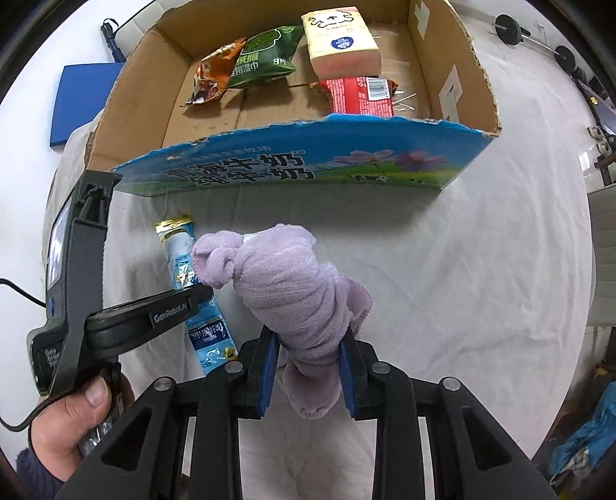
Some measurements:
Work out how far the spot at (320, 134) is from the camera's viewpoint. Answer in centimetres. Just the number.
10.6

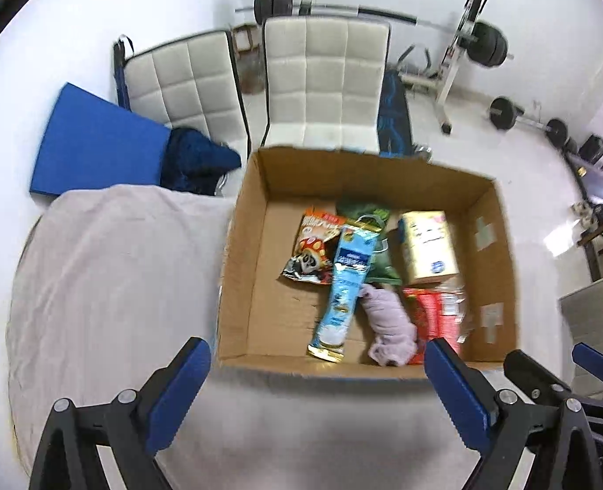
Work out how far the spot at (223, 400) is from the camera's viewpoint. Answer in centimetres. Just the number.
30.2

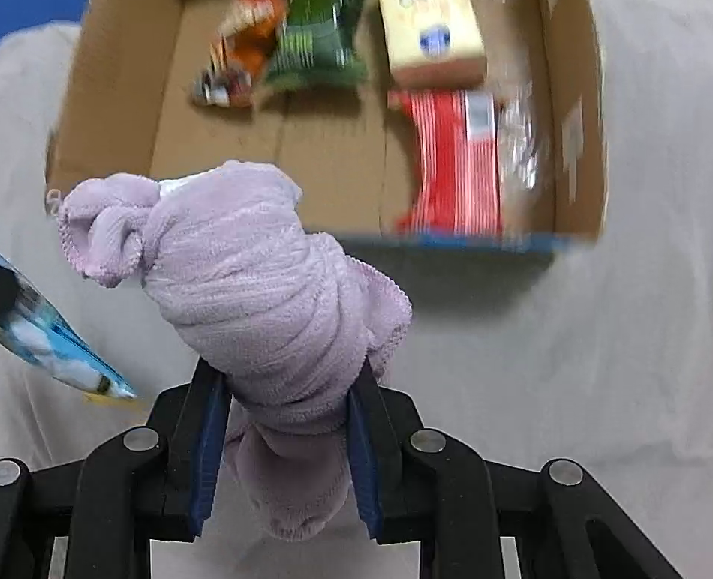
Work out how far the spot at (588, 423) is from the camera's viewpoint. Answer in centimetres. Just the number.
28.5

